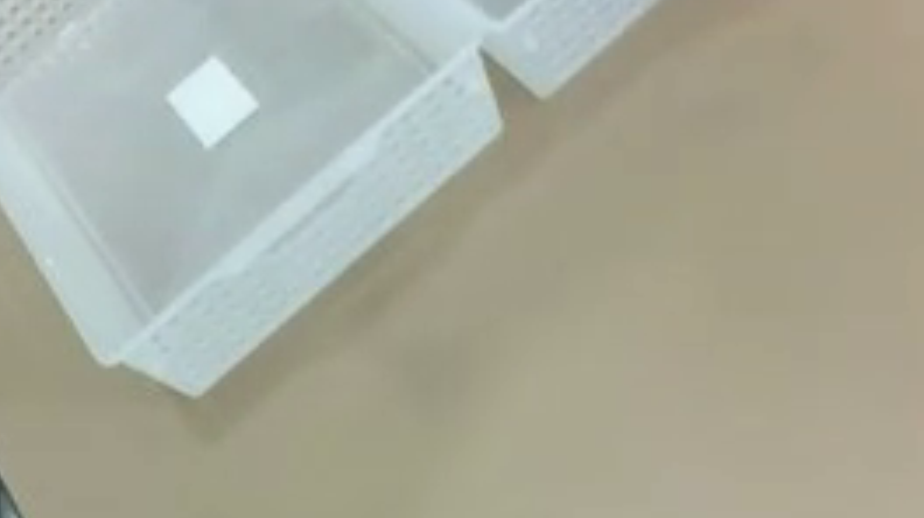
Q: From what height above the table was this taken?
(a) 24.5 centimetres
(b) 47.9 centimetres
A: (b)
